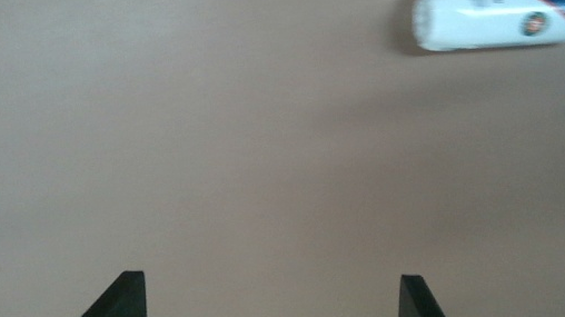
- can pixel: (514, 15)
